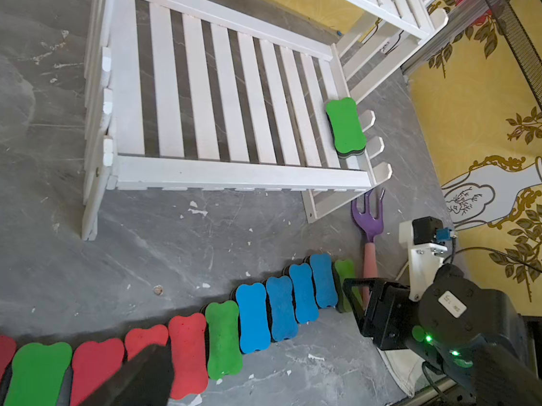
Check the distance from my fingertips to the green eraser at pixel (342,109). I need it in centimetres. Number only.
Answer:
35.1
